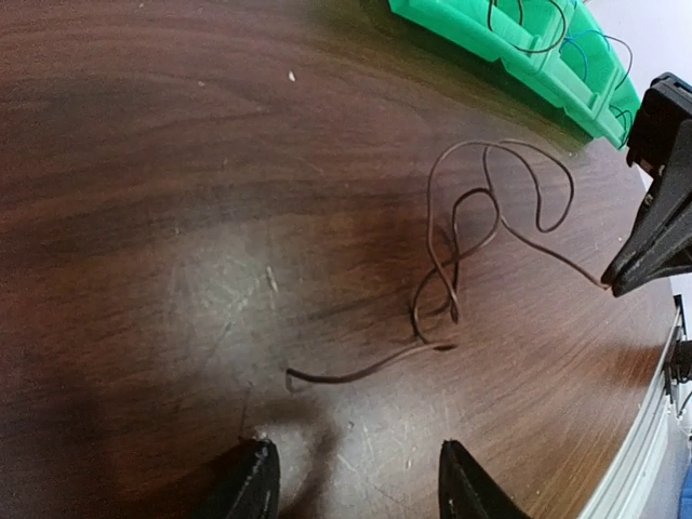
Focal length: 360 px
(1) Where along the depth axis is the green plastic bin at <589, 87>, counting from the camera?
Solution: The picture puts the green plastic bin at <589, 87> at a depth of 274 mm.
